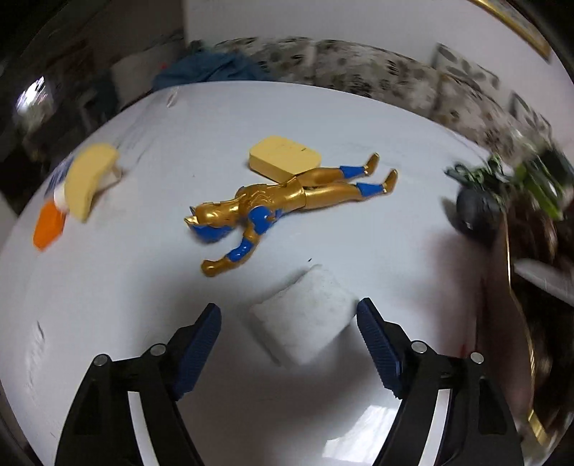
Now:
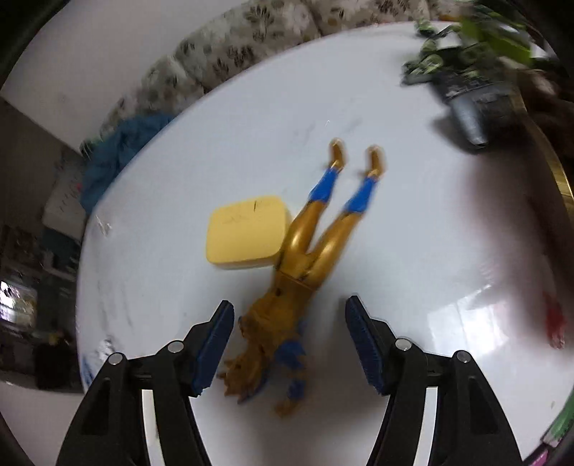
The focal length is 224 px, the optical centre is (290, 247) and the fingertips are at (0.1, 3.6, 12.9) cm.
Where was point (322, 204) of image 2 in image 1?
[343, 176]
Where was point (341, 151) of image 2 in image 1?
[374, 164]
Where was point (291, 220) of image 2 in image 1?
[320, 166]
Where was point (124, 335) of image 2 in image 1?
[125, 164]
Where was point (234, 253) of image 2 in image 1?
[270, 159]
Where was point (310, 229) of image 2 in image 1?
[327, 178]
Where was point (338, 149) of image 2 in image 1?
[373, 160]
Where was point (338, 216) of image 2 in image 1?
[348, 183]
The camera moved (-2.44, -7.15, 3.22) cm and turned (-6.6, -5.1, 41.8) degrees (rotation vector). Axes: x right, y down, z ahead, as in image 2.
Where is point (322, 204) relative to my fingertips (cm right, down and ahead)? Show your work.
Same point in image 1: (343, 176)
Lens distortion: small
With the camera's turn undone = (343, 176) rotated by (6.6, 5.1, -41.8) degrees = (291, 121)
Parallax in y = 121 - 204 = -83 px
Pixels from centre = 121 - 247 = -126 px
Depth = (focal length · move down - pixels from centre · move ahead) / parallax = (224 · (-7.15) - (-126) · 3.22) / (-83) = (-1601.6 - (-405.72)) / (-83) = -1195.88 / (-83) = 14.4 cm
Right of the camera ≈ 2.1 cm
Down from the camera ≈ -2.9 cm
Offset = (right, down, depth) - fingertips = (2.1, -2.9, 14.4) - (0.1, 3.6, 12.9) = (2.0, -6.5, 1.5) cm
Would closing now pinch that exact spot? no
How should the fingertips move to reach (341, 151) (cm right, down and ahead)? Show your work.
Same point in image 1: (374, 164)
Lens distortion: too large to triangulate
Depth ≈ 15.8 cm
Right of the camera ≈ 4.0 cm
Down from the camera ≈ -7.4 cm
Offset = (right, down, depth) - fingertips = (4.0, -7.4, 15.8) - (0.1, 3.6, 12.9) = (3.9, -11.0, 2.9) cm
Would closing now pinch that exact spot? no
